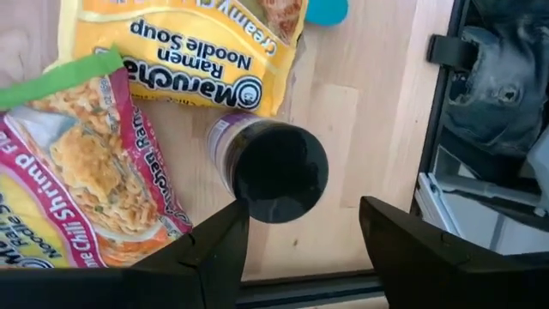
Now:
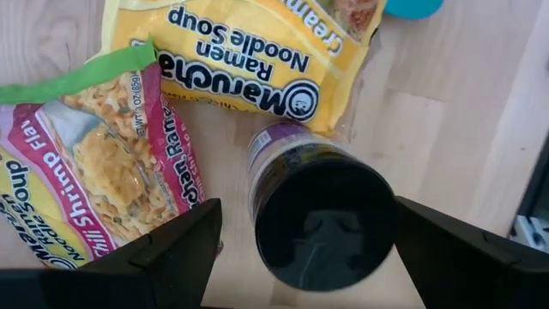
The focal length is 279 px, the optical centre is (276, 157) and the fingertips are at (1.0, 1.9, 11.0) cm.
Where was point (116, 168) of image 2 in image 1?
[94, 162]
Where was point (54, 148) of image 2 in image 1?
[27, 150]
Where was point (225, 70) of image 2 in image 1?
[183, 71]
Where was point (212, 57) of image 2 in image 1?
[171, 61]
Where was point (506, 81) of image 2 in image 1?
[399, 71]
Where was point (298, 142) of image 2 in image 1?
[250, 122]
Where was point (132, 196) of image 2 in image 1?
[111, 185]
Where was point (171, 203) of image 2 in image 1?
[145, 190]
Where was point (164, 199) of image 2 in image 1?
[139, 186]
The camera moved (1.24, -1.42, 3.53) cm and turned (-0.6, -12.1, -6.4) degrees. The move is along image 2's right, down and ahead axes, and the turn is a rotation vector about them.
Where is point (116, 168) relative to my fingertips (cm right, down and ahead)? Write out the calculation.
Match in image 1: (94, 162)
Lens distortion: small
Without the rotation = (94, 162) rotated by (0.6, 12.1, 6.4) degrees = (169, 144)
Disparity in x = 169 - 116 = 53 px
Pixels from centre = 169 - 276 = -107 px
Depth = (focal length × move right - pixels from centre × move ahead) / disparity = (279 × 1.24 - (-107) × 3.53) / 53 = (345.96 - (-377.71)) / 53 = 723.67 / 53 = 13.7 cm
Right of the camera ≈ -8.0 cm
Down from the camera ≈ 0.6 cm
Offset = (right, down, depth) - fingertips = (-8.0, 0.6, 13.7) - (1.0, 1.9, 11.0) = (-9.0, -1.3, 2.7) cm
Would the fingertips close on that exact spot? no
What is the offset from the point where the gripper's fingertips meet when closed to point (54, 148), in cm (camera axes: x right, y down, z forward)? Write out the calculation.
Match in image 1: (27, 150)
Lens distortion: small
Without the rotation = (27, 150) rotated by (0.6, 12.1, 6.4) degrees = (119, 127)
Disparity in x = 119 - 54 = 65 px
Pixels from centre = 119 - 276 = -157 px
Depth = (focal length × move right - pixels from centre × move ahead) / disparity = (279 × 1.24 - (-157) × 3.53) / 65 = (345.96 - (-554.21)) / 65 = 900.17 / 65 = 13.8 cm
Right of the camera ≈ -11.2 cm
Down from the camera ≈ -0.4 cm
Offset = (right, down, depth) - fingertips = (-11.2, -0.4, 13.8) - (1.0, 1.9, 11.0) = (-12.2, -2.3, 2.8) cm
Would the fingertips close on that exact spot? no
